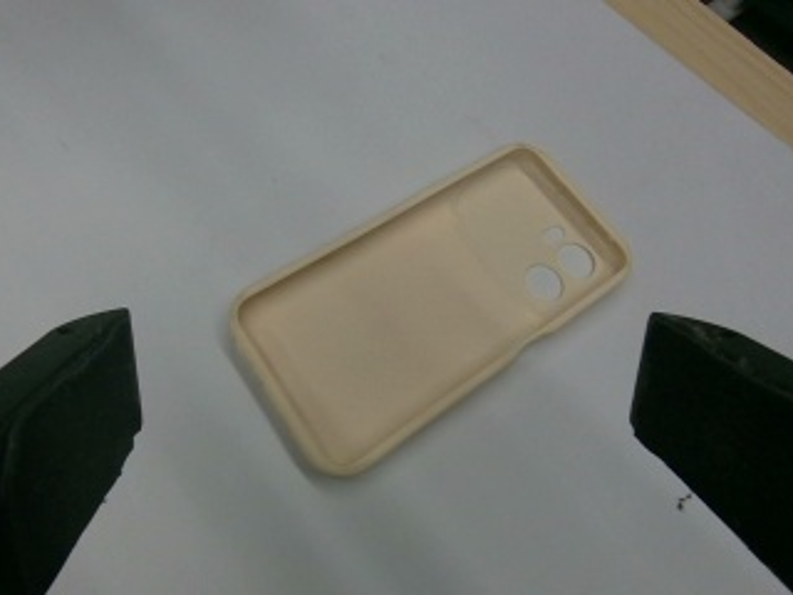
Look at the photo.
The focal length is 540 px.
Operator: Determine the physical width of the beige phone case. (Unit: inches)
Robot: 3.2 inches.
Operator: How far from the camera would you say the beige phone case is in inches?
Robot: 8.7 inches.
